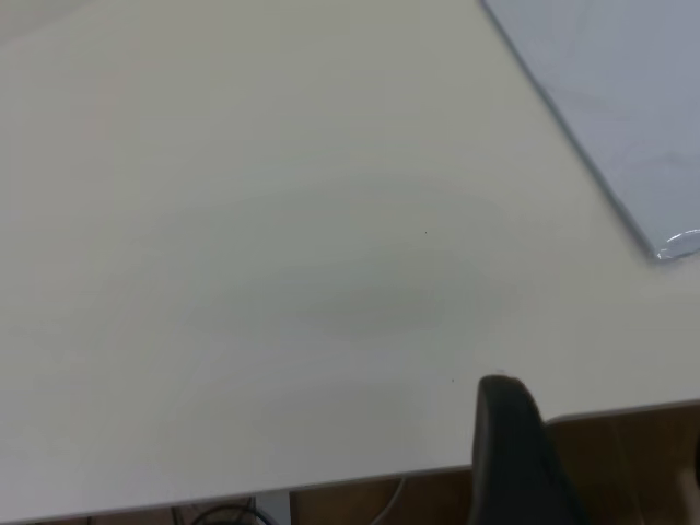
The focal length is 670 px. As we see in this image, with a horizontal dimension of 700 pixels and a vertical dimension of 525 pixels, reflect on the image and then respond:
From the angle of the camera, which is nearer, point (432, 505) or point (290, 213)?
point (290, 213)

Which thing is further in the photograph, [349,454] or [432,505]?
[432,505]

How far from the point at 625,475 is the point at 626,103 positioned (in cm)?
87.3

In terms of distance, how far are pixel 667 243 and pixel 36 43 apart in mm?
592

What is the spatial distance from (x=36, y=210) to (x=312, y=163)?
0.233m

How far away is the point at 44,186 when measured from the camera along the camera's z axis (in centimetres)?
57.4

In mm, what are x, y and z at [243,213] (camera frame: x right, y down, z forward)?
(-93, -46, 546)

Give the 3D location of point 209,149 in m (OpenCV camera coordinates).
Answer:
(-0.127, -0.104, 0.576)

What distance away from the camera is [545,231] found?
20.49 inches

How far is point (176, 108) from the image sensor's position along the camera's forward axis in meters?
0.598

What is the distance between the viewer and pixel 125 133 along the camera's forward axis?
59.0 cm

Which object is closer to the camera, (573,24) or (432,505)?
(573,24)

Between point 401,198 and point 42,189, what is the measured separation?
0.998ft

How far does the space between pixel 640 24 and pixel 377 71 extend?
23.6 cm

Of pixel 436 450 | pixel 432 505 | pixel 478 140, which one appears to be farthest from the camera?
pixel 432 505

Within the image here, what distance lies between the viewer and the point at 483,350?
482 millimetres

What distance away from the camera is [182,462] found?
462 mm

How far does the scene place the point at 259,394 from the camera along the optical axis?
1.572 ft

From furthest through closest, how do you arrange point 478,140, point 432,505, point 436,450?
1. point 432,505
2. point 478,140
3. point 436,450

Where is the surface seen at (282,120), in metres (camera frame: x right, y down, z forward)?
(-0.065, -0.130, 0.583)

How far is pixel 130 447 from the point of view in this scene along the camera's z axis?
18.46 inches

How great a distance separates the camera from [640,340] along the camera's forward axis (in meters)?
0.477

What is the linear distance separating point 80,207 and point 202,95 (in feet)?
0.475
